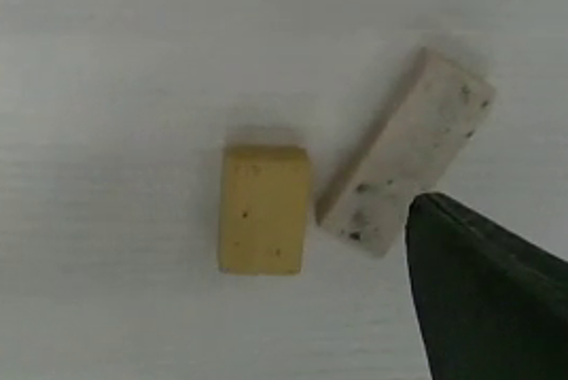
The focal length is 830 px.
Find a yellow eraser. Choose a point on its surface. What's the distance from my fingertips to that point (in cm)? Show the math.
Where the fingertips would meet: pixel (151, 205), depth ≈ 14.9 cm
Yellow eraser: pixel (263, 209), depth ≈ 21.1 cm
Forward = object depth - fingertip depth = 21.1 - 14.9 = 6.2 cm
Right of the fingertips ≈ 2.6 cm
Down from the fingertips ≈ 0.8 cm
Total distance = √(forward² + right² + down²) = √(6.2² + 2.6² + 0.8²) = 6.8 cm
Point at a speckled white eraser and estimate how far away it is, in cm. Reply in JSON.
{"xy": [405, 151], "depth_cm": 20.9}
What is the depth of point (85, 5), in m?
0.204
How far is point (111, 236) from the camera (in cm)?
22.5
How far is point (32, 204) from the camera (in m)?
0.222
